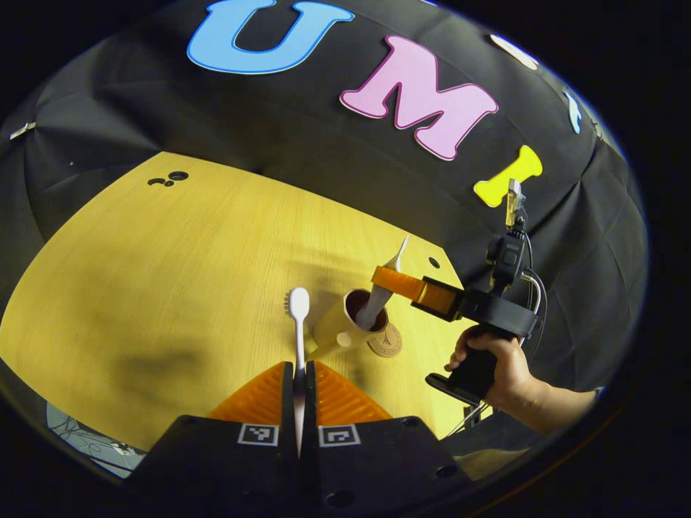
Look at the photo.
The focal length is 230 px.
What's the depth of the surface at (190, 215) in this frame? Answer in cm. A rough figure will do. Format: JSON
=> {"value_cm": 37}
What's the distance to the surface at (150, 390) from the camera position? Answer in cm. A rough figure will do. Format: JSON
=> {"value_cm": 15}
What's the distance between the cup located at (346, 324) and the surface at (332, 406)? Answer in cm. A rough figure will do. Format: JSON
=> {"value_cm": 20}
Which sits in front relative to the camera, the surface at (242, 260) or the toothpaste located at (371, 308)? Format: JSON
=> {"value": "toothpaste located at (371, 308)"}
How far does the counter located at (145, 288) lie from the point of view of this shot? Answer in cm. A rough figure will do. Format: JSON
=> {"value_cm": 23}
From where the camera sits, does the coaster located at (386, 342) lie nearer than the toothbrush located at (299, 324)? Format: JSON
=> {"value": false}
